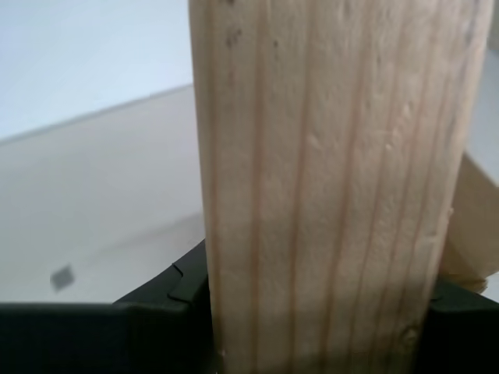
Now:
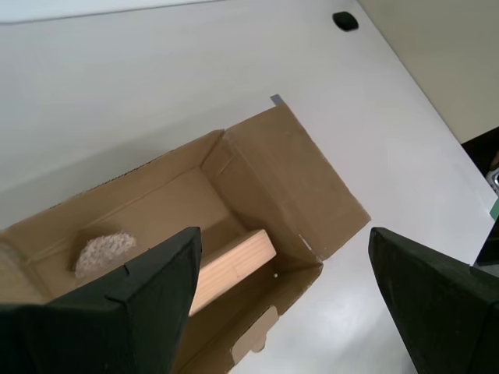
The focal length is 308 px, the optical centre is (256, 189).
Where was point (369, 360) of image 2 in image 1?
out of view
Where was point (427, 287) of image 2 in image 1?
on the gripper
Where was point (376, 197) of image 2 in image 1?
out of view
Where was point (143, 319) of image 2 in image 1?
on the gripper
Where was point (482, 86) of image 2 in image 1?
out of view
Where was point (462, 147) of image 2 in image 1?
out of view
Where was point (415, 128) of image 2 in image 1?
out of view
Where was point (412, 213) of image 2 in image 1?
out of view
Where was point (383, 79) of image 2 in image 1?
out of view
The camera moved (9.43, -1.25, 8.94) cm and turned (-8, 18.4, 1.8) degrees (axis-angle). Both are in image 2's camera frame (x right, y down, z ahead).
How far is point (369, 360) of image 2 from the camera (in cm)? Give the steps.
Match in image 1: out of view, so can't triangulate
Estimated depth ≈ 45.7 cm
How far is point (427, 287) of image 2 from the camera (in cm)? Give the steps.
Match in image 1: it moves with the camera, so can't triangulate
Estimated depth ≈ 7.4 cm
